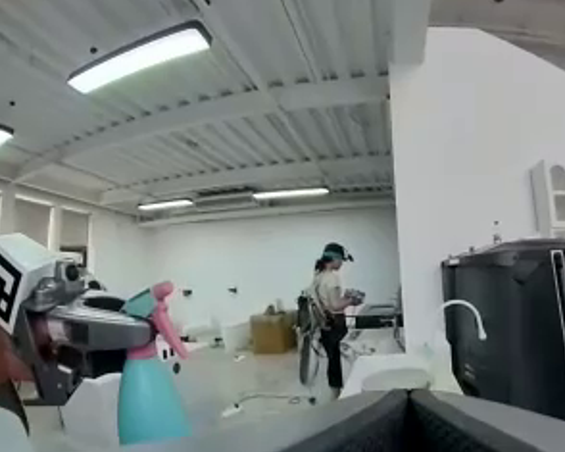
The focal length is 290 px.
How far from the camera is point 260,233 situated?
565.9 cm

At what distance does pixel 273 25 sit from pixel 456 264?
6.527ft

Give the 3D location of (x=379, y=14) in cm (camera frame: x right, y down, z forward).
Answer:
(52.2, -143.5, 166.7)

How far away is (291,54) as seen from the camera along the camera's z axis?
7.250 feet

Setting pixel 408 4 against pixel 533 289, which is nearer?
pixel 533 289

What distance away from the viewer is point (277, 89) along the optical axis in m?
2.617

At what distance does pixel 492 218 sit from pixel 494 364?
5.178ft

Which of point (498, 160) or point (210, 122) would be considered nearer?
point (498, 160)

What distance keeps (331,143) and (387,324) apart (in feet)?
7.663

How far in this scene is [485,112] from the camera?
7.540 ft

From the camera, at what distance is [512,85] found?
2.251 m

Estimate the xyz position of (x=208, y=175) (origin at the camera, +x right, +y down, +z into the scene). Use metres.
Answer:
(-1.194, -0.786, 4.946)

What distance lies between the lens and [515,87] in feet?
7.326

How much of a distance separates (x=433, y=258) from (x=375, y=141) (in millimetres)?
2352

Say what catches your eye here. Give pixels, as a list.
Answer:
- bottle (152,393)

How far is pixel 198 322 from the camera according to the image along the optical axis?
19.482ft

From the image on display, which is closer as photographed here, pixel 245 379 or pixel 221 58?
pixel 221 58

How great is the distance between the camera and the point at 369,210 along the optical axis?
4979 mm
